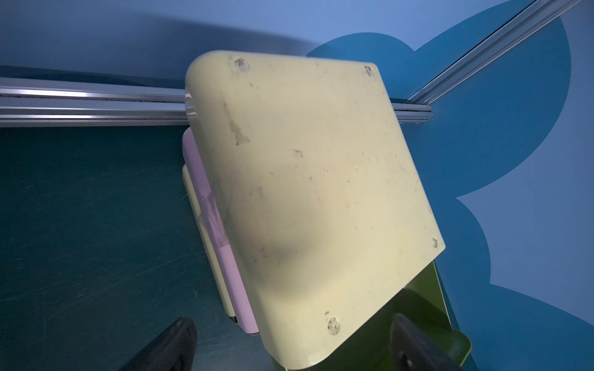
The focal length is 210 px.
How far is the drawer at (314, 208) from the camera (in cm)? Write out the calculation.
Physical span: about 19.0 cm
Edge pixels: (255, 53), (359, 327)
Span in pixels = sqrt((359 - 255)^2 + (327 - 53)^2) = 293 px
Distance = focal length * physical span / span in pixels = 210 * 19.0 / 293 = 13.6 cm
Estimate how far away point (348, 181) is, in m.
0.161
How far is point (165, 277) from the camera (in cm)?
28.9
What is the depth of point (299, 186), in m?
0.141
